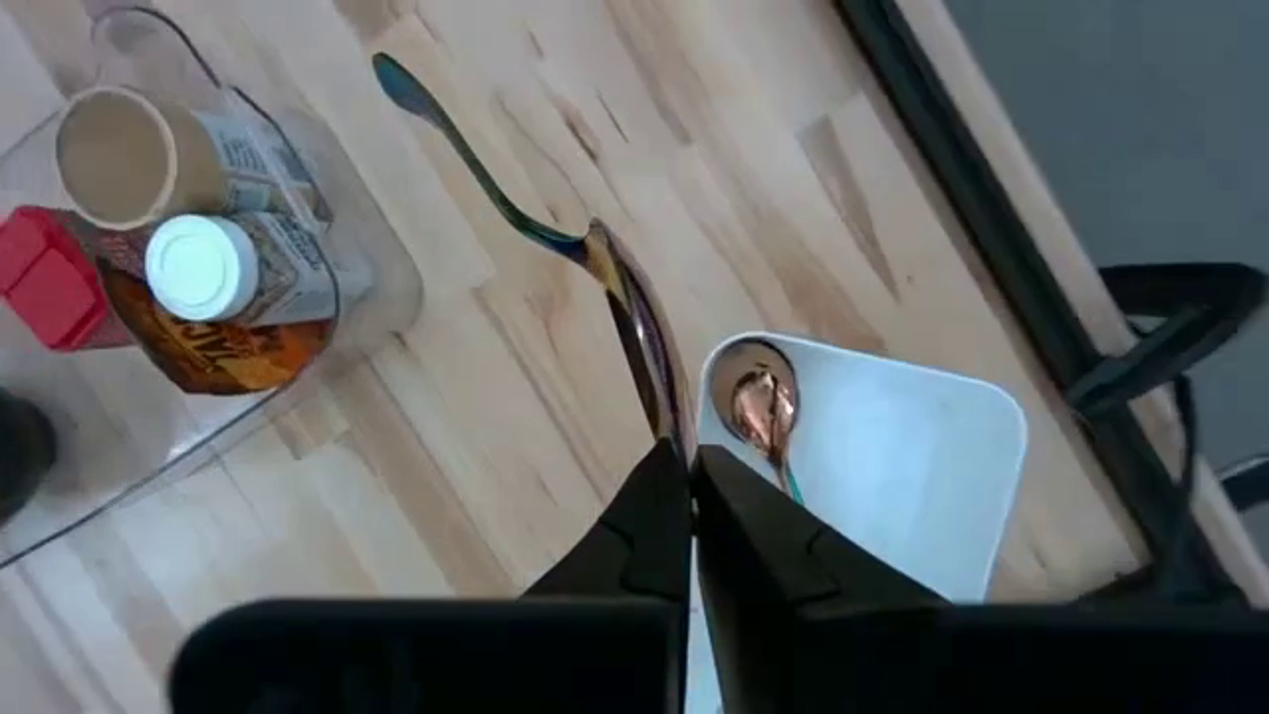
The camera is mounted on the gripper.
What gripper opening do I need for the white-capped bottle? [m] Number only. 0.051
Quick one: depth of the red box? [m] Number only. 0.312
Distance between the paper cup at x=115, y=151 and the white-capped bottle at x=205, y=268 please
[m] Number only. 0.062
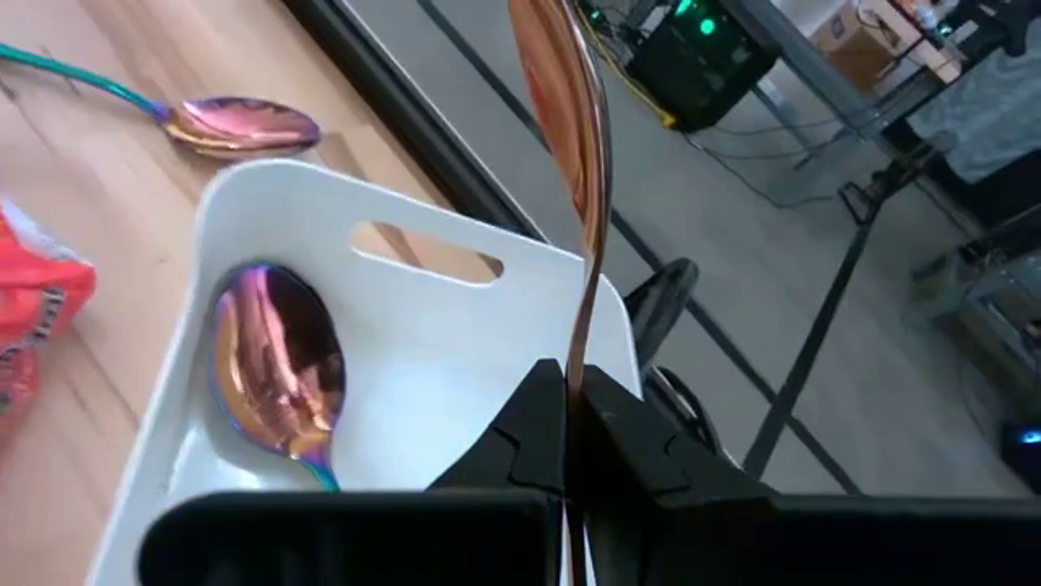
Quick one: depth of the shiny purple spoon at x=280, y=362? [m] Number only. 0.164
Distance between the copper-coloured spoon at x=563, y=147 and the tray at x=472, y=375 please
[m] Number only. 0.154
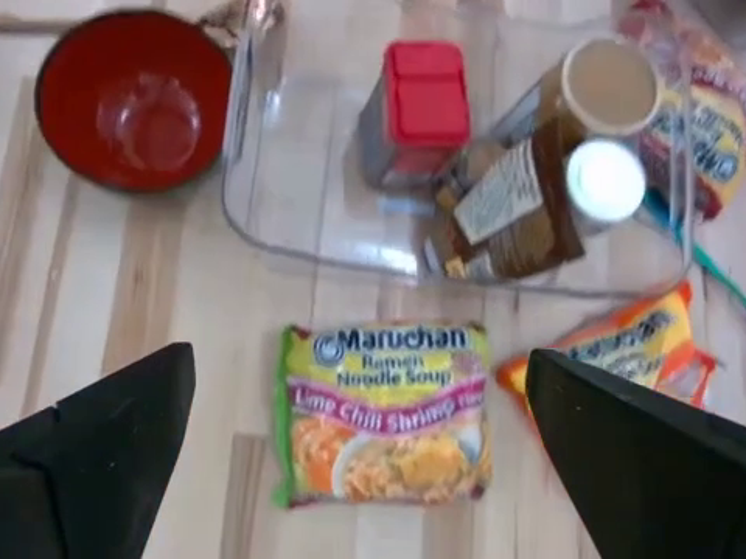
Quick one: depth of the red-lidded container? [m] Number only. 0.290
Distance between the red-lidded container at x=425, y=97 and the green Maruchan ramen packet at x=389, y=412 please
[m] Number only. 0.187
